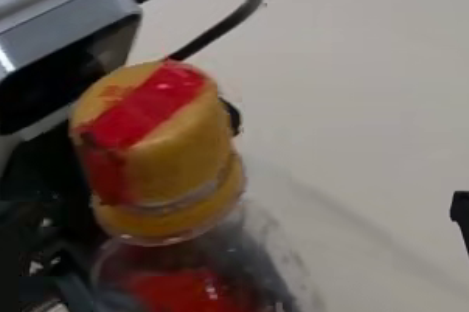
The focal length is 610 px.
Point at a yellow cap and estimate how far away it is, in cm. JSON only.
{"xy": [159, 159], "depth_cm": 10.9}
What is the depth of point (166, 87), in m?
0.116
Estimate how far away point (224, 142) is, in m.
0.116
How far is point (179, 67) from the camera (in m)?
0.120
